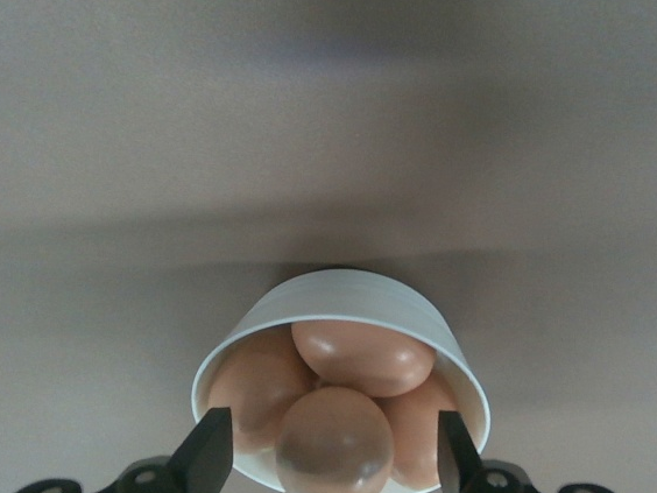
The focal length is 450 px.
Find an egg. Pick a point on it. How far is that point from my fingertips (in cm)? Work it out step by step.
Where the fingertips would meet: at (337, 429), depth ≈ 16.4 cm
Egg: at (336, 448), depth ≈ 14.6 cm
Forward = object depth - fingertip depth = 14.6 - 16.4 = -1.8 cm
Right of the fingertips ≈ 0.1 cm
Down from the fingertips ≈ 0.0 cm
Distance = √(forward² + right² + down²) = √((-1.8)² + 0.1² + 0.0²) = 1.8 cm
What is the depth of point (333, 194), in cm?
17.6
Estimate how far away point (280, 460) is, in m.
0.15
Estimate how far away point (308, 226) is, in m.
0.18
